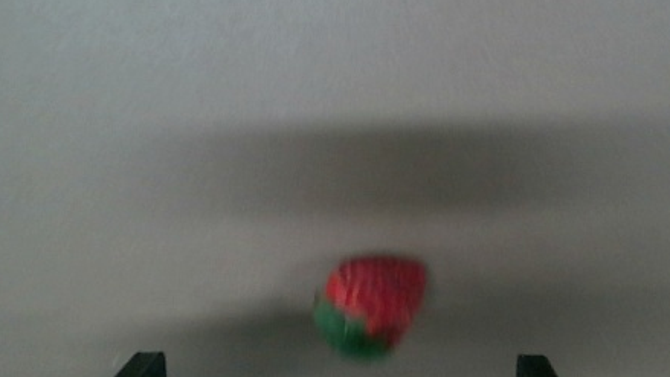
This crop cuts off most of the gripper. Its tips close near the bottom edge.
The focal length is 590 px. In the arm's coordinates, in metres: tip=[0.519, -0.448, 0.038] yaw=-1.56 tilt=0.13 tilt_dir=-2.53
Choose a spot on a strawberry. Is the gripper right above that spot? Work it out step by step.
Strawberry: at (367, 306)
Spot straight below the gripper: (342, 330)
Error right in the picture ≈ 0.008 m
Error up in the picture ≈ 0.007 m
Picture right, in the arm's axes = (cos(yaw), sin(yaw)) = (cos(-1.56), sin(-1.56)) = (0.011, -1.000)
Picture up, in the arm's axes = (-sin(yaw), cos(yaw)) = (1.000, 0.011)
Move = error right · picture right + error up · picture up = 0.008 · (0.011, -1.000) + 0.007 · (1.000, 0.011) = (0.007, -0.008) m
Goal = tip + move = (0.519, -0.448) + (0.007, -0.008) = (0.526, -0.456) m
Distance to move = √(0.007² + (-0.008)²) = 0.011 m
Lined up (within 0.02 m)? 0.011 < 0.02, so yes
